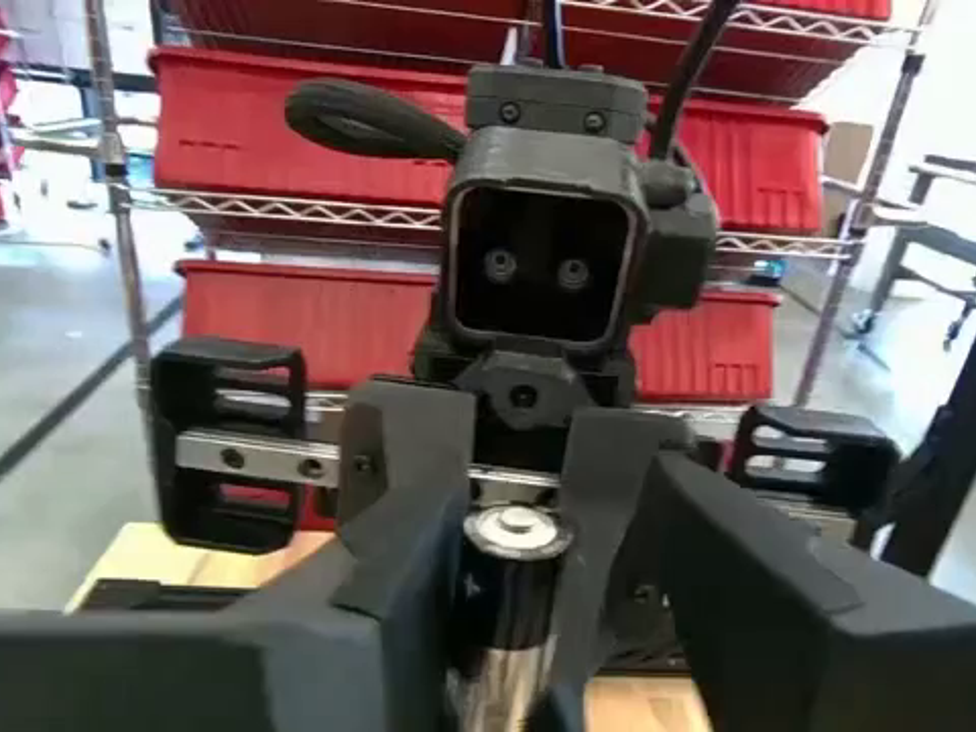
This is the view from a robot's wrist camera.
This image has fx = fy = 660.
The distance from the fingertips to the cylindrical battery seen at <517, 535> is 16 millimeters.
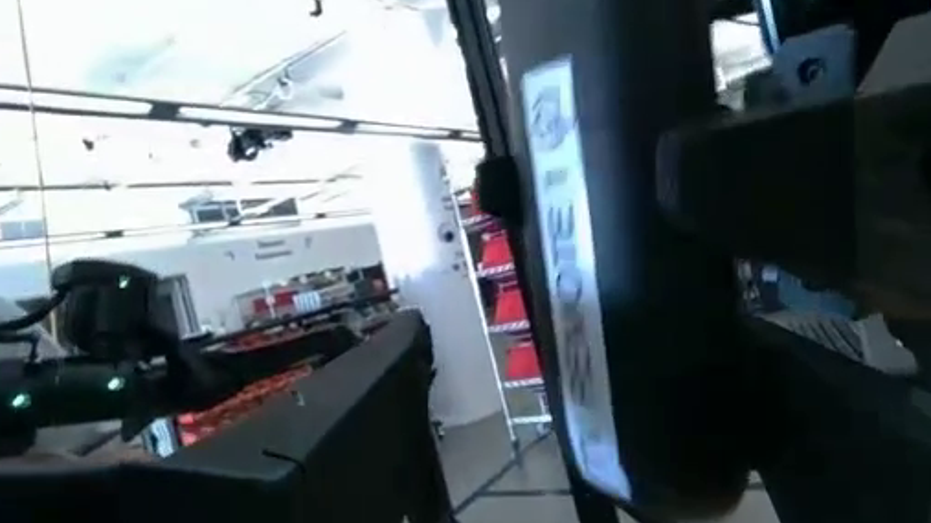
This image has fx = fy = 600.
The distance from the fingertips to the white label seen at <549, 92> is 44 millimeters.
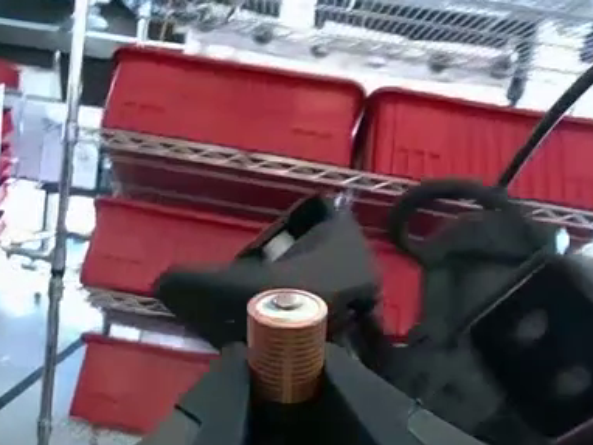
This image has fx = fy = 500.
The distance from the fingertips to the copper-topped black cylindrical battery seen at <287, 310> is 25 millimeters.
